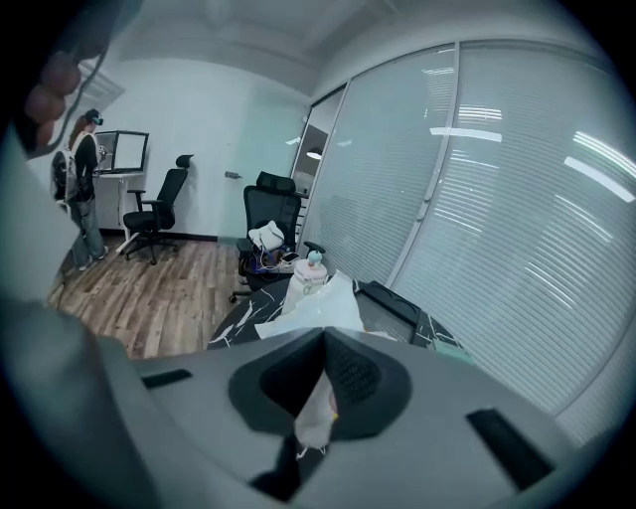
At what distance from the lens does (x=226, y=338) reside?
0.256 m

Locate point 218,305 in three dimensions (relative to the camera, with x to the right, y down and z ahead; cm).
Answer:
(-89.2, 45.9, 110.2)

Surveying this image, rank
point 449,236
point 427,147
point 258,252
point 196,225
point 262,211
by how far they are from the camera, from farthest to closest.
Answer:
point 196,225 → point 262,211 → point 258,252 → point 427,147 → point 449,236

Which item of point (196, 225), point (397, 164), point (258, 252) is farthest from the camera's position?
point (196, 225)

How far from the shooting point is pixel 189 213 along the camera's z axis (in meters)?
1.677

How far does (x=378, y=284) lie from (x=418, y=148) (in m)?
0.737

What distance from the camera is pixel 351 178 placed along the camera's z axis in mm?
1023

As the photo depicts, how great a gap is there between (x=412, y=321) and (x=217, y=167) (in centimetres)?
249.7

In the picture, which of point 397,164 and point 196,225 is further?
point 196,225

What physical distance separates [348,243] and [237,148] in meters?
1.995

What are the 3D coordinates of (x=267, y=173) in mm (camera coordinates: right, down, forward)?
(-474, -699, 1191)

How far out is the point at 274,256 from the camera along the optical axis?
1.031 m

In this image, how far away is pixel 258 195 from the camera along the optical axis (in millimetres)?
1183

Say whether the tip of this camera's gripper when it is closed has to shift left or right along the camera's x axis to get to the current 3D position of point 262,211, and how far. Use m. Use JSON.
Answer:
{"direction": "left", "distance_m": 0.500}

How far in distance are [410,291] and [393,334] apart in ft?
1.330

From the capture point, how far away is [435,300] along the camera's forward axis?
0.545 meters

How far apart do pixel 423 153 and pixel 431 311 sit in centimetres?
77.0

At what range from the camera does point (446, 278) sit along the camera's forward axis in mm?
517

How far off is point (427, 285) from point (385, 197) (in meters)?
0.526

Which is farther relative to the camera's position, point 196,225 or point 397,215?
point 196,225

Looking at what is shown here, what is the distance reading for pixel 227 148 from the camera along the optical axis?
157.9cm

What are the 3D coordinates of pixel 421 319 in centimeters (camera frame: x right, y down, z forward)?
(40.0, 26.8, 50.2)

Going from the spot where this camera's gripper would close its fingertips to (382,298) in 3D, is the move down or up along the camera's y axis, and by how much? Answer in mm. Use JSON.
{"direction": "down", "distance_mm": 94}

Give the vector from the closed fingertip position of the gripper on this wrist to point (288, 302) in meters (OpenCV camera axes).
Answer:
(-0.064, 0.056, 0.205)

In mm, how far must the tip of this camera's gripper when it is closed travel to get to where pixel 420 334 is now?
517

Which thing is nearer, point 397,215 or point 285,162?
point 397,215

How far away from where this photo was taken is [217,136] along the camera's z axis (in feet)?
4.742
